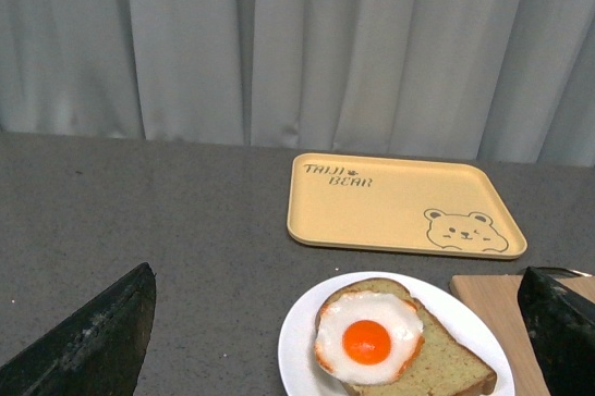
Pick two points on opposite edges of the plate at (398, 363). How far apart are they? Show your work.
True size ≈ 20.2 cm
Edge pixels: (279, 363), (508, 363)
Size in pixels = 508 − 279 = 229 px
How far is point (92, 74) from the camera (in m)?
0.694
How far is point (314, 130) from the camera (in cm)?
74.1
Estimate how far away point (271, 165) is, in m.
0.716
